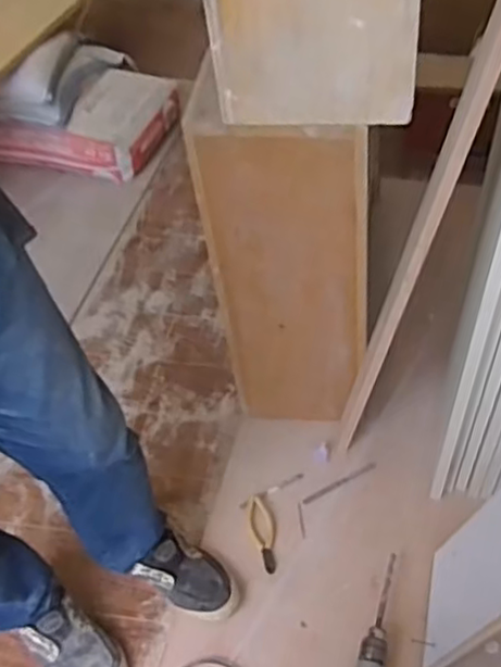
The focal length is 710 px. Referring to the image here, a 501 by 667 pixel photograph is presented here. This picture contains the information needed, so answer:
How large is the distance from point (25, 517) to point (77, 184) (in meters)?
1.121

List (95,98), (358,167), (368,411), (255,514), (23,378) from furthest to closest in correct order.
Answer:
1. (95,98)
2. (368,411)
3. (255,514)
4. (358,167)
5. (23,378)

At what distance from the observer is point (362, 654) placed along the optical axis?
1.001 meters

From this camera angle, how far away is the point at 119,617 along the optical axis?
1168mm

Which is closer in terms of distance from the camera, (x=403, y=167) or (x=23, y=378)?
(x=23, y=378)

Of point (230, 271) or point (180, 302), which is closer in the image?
point (230, 271)

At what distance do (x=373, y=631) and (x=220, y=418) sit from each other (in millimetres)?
564

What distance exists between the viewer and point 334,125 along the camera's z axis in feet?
3.197

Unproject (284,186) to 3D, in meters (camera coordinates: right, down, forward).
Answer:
(0.054, -0.201, 1.057)

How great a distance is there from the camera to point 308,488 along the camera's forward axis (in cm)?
127.4

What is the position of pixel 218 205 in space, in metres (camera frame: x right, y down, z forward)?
(-0.039, -0.177, 1.092)

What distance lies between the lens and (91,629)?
1.106m

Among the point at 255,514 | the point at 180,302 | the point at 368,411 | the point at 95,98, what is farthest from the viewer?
the point at 95,98

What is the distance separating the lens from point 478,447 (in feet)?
3.711

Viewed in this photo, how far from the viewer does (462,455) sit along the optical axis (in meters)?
1.155

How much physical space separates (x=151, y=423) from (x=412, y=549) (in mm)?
595

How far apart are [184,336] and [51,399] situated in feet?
2.713

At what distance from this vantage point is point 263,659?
106.7 cm

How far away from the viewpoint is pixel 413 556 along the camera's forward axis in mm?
1141

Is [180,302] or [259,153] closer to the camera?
[259,153]

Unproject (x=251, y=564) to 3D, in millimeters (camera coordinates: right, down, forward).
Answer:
(1, 397, 1174)

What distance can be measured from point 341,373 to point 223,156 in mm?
433

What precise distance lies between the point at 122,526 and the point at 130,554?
0.060 metres
